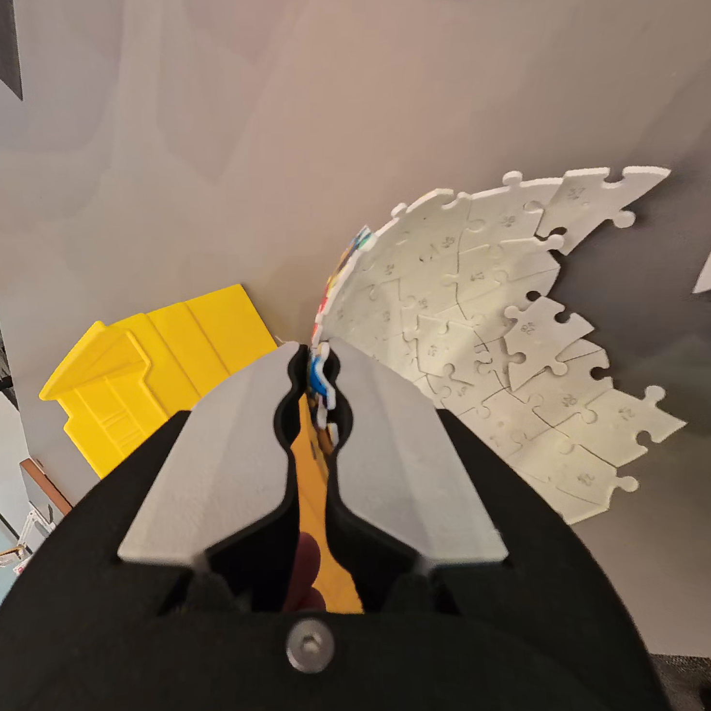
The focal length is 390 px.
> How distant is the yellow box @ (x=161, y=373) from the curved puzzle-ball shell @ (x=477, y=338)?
My estimate is 16.1 cm.
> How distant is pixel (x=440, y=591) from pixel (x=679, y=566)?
My estimate is 20.8 cm.
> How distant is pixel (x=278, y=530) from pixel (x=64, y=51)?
My estimate is 35.2 cm.
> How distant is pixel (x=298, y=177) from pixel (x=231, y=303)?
My estimate is 9.1 cm.
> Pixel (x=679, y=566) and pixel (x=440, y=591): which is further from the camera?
Pixel (x=679, y=566).
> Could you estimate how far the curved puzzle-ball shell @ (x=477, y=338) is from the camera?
Roughly 18.9 cm.
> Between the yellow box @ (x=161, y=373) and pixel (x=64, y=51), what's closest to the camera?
Going with the yellow box @ (x=161, y=373).
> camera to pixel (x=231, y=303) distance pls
I'd say 25.3 cm.
